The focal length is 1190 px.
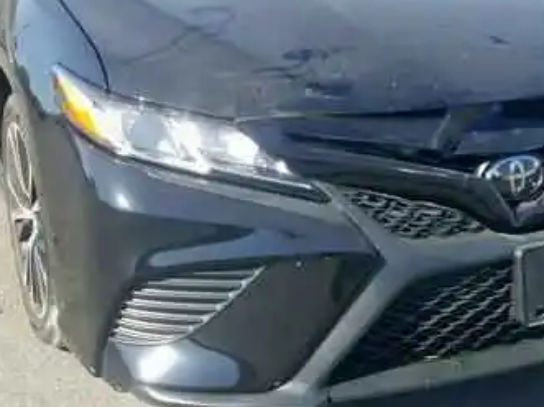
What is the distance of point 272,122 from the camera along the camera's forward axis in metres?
2.63

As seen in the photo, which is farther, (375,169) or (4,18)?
(4,18)

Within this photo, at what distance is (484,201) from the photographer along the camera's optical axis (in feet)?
8.67

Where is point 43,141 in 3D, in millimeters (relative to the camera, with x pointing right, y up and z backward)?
(-559, 152, -2933)

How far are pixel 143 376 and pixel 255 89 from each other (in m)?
0.71

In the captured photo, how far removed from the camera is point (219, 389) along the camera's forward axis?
2730 mm

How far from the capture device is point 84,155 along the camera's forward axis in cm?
276

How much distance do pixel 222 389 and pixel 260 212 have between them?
1.41ft

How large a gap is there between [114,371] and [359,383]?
57cm

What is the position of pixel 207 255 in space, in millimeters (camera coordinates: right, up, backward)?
(-140, -113, -2635)

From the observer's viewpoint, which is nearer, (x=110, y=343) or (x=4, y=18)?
(x=110, y=343)

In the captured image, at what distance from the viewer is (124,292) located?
2741 mm

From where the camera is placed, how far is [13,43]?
3224mm

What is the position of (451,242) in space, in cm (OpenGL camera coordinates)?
(40, -9, -263)

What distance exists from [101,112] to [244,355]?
2.11ft

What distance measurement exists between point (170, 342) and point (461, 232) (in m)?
0.71

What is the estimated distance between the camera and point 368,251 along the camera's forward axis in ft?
8.48

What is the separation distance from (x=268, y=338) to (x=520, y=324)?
0.58 metres

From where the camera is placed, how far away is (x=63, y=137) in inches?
112

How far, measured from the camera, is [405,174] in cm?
259
